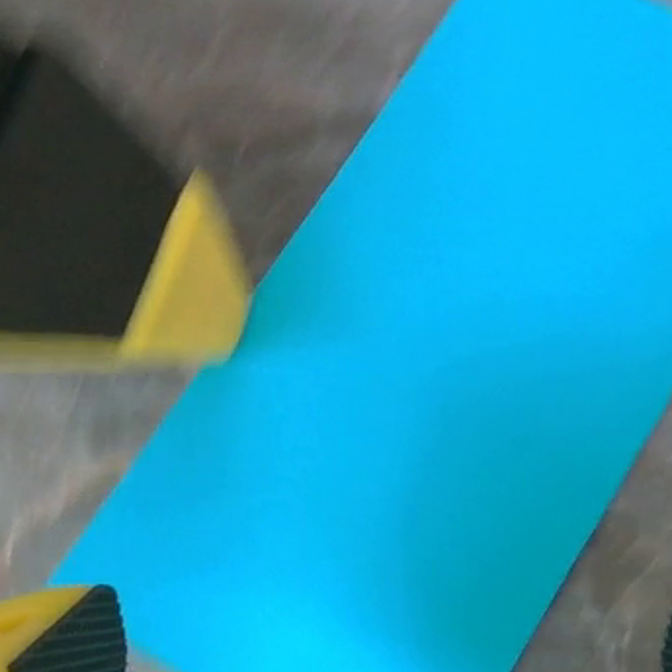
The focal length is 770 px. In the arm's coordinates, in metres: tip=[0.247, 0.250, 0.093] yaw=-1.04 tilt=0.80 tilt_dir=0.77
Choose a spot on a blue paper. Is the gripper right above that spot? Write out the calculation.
Blue paper: pixel (356, 516)
Where the gripper would land: (480, 605)
Error right in the image ≈ -0.028 m
Error up in the image ≈ 0.020 m
Image right, in the arm's axes = (cos(yaw), sin(yaw)) = (cos(-1.04), sin(-1.04)) = (0.506, -0.862)
Image up, in the arm's axes = (-sin(yaw), cos(yaw)) = (0.862, 0.506)
Move = error right * image right + error up * image up = -0.028 * (0.506, -0.862) + 0.020 * (0.862, 0.506) = (0.003, 0.034) m
New position = tip + move = (0.247, 0.250) + (0.003, 0.034) = (0.250, 0.284) m
Length of the move = sqrt(0.003^2 + 0.034^2) = 0.034 m
Lined up (within 0.02 m)? 0.034 >= 0.02, so no
